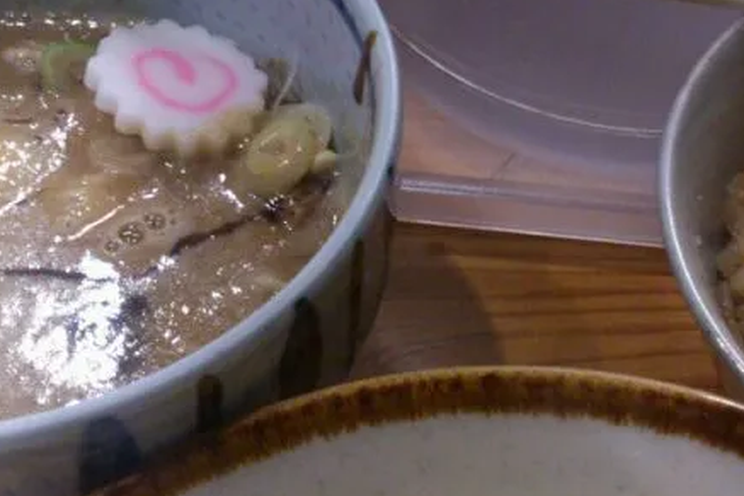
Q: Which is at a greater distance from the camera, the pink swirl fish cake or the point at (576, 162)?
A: point at (576, 162)
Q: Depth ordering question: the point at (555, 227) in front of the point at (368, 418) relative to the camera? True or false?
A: false
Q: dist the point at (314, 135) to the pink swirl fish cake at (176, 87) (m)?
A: 0.026
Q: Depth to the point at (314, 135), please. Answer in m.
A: 0.334
